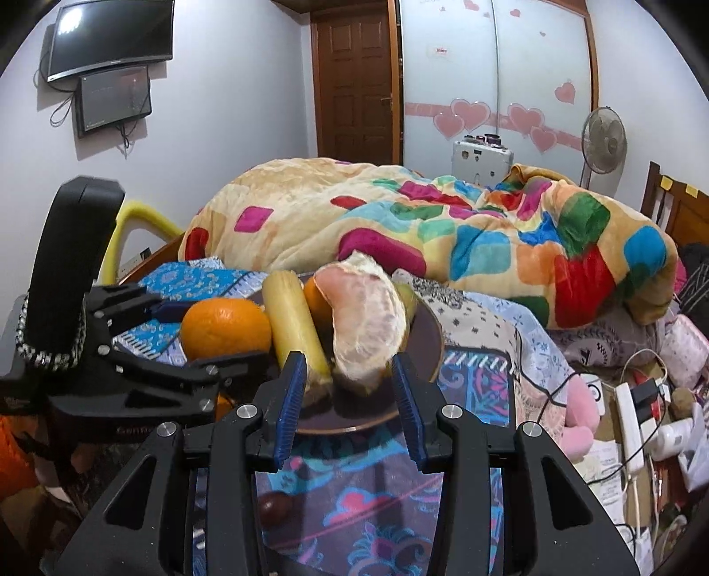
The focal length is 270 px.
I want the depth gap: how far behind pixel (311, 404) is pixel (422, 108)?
about 1376 millimetres
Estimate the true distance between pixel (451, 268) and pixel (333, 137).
about 2505 millimetres
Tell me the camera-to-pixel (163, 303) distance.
about 165 millimetres
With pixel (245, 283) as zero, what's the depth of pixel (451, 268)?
about 127 millimetres
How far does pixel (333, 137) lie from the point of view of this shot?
about 2423 millimetres
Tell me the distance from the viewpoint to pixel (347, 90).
about 2093 millimetres
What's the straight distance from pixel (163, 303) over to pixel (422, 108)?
about 2020 millimetres
